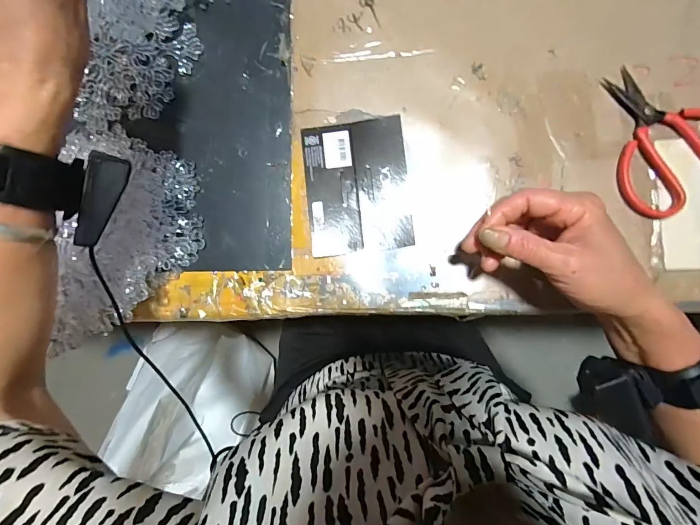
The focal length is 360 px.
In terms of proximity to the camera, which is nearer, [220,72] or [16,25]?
[16,25]

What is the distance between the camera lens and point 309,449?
230 millimetres

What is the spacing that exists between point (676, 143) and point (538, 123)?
11.3cm

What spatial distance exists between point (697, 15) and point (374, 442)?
18.03 inches

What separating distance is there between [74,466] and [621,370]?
37.2 centimetres

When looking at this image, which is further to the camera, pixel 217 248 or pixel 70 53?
pixel 217 248

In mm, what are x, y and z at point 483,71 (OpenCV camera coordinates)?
(125, -182, 354)

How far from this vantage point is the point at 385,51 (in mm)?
362

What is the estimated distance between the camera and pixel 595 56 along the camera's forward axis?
0.35 metres

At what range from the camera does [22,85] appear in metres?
0.20

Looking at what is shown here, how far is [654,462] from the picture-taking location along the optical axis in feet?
0.87

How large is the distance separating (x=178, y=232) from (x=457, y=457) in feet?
1.02

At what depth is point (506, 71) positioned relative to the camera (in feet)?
1.16

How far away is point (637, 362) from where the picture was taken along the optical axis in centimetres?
29.8

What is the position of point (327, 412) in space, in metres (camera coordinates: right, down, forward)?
(-0.017, 0.104, 0.255)

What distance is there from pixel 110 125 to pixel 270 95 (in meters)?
0.17

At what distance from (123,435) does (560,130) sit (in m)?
0.82

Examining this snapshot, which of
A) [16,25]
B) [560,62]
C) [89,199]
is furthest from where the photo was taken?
[560,62]

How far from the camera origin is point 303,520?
0.20 meters

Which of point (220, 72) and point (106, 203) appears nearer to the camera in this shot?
point (106, 203)

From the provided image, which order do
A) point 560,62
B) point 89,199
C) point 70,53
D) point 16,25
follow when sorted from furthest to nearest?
point 560,62 → point 89,199 → point 70,53 → point 16,25

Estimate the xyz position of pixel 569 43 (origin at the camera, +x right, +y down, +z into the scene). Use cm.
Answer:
(20.4, -20.5, 35.2)

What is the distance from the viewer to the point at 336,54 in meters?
0.37
